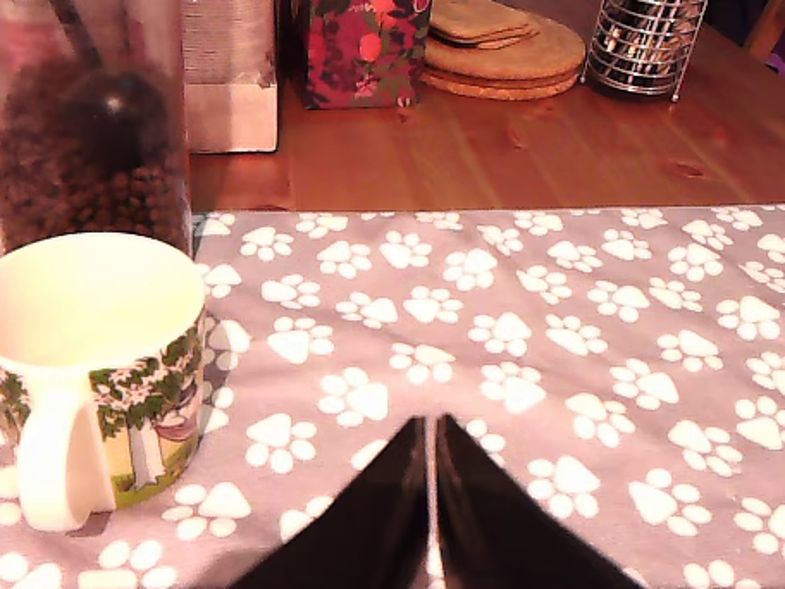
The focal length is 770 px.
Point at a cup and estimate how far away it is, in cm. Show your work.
Pixel: (80, 322)
Opposite edges: (58, 238), (146, 496)
Size in the image = √((146 − 58)² + (496 − 238)²) = 273 px
Actual size ≈ 10.6 cm
Depth = focal length × actual size ÷ size in the image = 770 × 10.6 ÷ 273 = 29.9 cm
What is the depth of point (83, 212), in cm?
37.6
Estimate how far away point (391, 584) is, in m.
0.083
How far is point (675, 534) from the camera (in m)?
0.317
